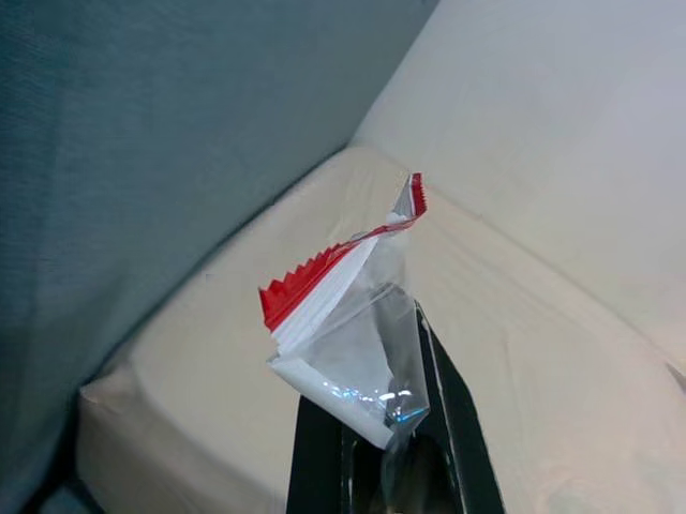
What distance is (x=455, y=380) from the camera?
77 mm

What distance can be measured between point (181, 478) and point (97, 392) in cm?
9.3

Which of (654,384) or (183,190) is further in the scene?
(654,384)

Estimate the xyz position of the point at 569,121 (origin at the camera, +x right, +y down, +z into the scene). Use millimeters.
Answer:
(461, -279, 890)

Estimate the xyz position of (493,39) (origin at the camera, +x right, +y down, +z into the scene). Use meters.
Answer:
(0.294, -0.433, 0.860)

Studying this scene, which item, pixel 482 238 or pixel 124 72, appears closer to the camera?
pixel 124 72

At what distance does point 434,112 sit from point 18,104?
88.3 centimetres

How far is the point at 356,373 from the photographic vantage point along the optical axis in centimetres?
7.3

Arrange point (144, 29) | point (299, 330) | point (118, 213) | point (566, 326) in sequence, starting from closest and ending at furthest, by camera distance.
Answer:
1. point (299, 330)
2. point (144, 29)
3. point (118, 213)
4. point (566, 326)

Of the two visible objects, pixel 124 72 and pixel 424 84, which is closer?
pixel 124 72

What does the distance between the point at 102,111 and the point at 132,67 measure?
22 mm

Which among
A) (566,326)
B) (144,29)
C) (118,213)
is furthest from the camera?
(566,326)

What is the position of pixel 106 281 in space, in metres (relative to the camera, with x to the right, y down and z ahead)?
(-0.152, 0.015, 0.276)

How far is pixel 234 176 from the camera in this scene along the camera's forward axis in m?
0.388

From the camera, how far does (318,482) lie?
0.064m

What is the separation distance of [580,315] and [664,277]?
0.272m

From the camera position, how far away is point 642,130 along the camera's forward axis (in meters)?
0.865

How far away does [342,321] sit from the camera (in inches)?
3.08

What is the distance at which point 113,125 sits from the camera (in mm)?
193

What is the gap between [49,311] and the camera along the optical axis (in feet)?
0.783

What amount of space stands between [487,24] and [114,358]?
34.37 inches

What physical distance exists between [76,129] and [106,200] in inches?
2.15

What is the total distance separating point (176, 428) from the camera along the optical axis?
13.15 inches
